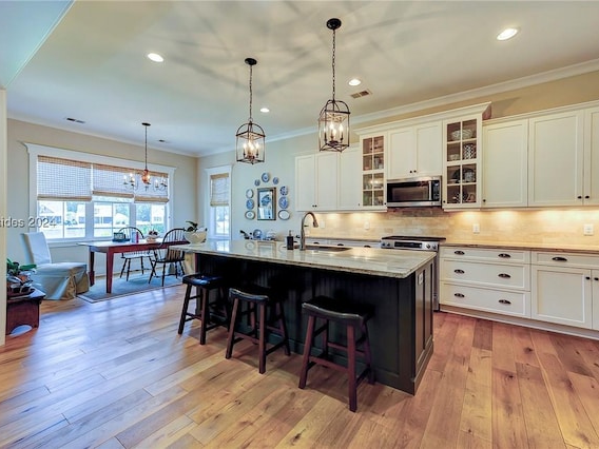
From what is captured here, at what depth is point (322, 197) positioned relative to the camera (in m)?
4.77

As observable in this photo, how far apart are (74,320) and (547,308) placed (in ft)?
17.1

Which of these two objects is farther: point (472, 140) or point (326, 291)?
point (472, 140)

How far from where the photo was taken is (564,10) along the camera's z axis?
2.19 metres

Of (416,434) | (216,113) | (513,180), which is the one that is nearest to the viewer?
(416,434)

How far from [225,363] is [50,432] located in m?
1.09

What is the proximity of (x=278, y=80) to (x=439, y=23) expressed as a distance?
1.79 meters

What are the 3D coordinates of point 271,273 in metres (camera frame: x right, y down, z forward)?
(-0.26, 0.47, 2.73)

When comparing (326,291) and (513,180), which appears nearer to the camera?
(326,291)

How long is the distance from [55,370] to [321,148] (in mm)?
2811

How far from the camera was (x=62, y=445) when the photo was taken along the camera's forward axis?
5.19 feet

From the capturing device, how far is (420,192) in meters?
3.76

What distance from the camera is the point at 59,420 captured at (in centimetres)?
178

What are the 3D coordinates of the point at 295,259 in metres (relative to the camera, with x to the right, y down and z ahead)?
(-0.02, 0.26, 2.10)

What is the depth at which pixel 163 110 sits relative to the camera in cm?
448

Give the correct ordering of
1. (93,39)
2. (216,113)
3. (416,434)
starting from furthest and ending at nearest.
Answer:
(216,113)
(93,39)
(416,434)

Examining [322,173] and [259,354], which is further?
[322,173]

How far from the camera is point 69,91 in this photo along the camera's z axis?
3.86 meters

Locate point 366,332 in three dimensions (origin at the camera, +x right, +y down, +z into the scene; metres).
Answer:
(0.47, 0.76, 1.99)

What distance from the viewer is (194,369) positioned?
2331 mm

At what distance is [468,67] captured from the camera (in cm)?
306

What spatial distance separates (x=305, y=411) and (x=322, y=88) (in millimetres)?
3446

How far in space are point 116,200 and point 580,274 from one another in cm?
754
